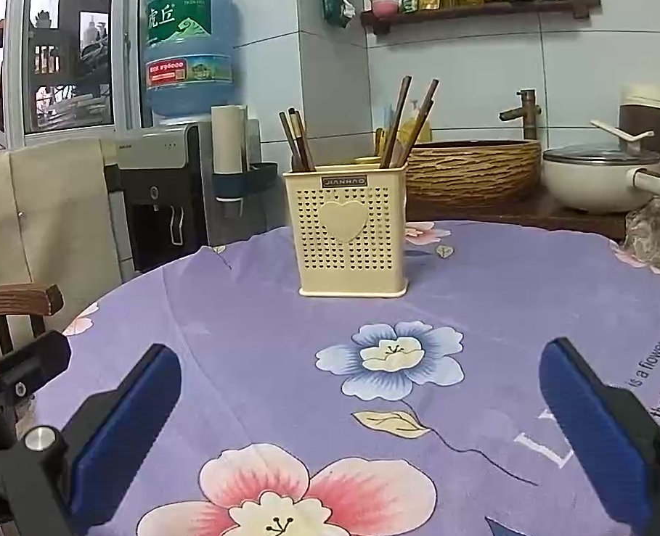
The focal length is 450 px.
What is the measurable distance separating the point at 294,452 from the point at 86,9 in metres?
1.427

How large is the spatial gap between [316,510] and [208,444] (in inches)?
3.97

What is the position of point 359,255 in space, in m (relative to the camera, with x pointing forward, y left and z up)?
(0.529, -0.034, 0.015)

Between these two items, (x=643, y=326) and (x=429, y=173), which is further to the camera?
(x=429, y=173)

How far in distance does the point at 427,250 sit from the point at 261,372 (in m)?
0.393

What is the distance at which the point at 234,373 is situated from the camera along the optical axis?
1.271 feet

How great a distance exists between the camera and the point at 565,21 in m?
1.034

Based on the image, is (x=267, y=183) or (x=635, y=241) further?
(x=267, y=183)

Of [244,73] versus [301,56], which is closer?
[301,56]

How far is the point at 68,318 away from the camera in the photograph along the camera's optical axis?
1.096 m

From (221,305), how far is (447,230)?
17.77 inches

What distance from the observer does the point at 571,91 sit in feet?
3.613

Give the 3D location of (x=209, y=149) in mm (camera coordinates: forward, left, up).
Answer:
(1056, 304, 290)

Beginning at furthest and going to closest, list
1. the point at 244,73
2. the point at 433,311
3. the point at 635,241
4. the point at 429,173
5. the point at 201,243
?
1. the point at 244,73
2. the point at 201,243
3. the point at 429,173
4. the point at 635,241
5. the point at 433,311

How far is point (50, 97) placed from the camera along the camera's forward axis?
1.055m

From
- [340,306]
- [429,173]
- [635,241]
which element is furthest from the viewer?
[429,173]

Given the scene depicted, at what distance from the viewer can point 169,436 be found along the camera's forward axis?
29.9cm

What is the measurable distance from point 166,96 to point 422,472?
3.639ft

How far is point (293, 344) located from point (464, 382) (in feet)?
0.572

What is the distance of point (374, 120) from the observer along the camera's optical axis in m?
1.461

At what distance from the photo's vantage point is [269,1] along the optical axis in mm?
1081

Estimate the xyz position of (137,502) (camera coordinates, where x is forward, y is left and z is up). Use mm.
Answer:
(231, 121, -149)

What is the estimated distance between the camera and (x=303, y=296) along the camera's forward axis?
0.557 metres
